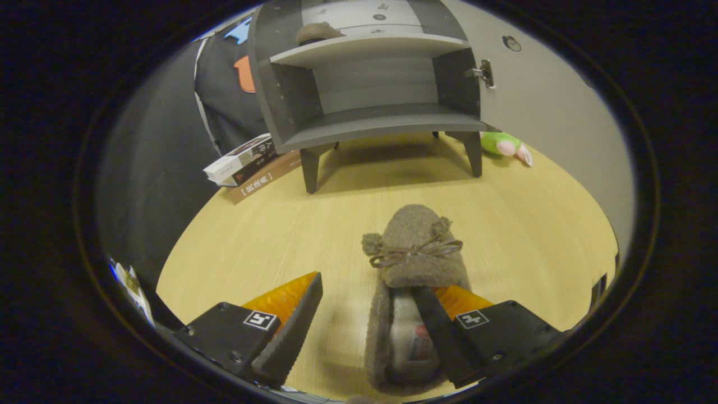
Input: How far away from the viewer does the grey shoe cabinet at (370, 120) sit (centimetres)? Just the number.
Output: 30.4
Input: Do you think point (504, 238) or point (512, 156) is closer to the camera?
Output: point (504, 238)
Input: how about point (337, 187), is it farther than 80 centimetres from the camera
Reply YES or NO.
Output: NO
Input: Depth check: which is nearer the camera, point (254, 292) or point (327, 192)?
Output: point (254, 292)
Input: So is point (411, 81) further from the camera than 96 centimetres, would you say? Reply YES or NO.
Output: NO
Input: What is the distance between the camera and point (307, 83) (centimetres)? Just the number.
Output: 34.2
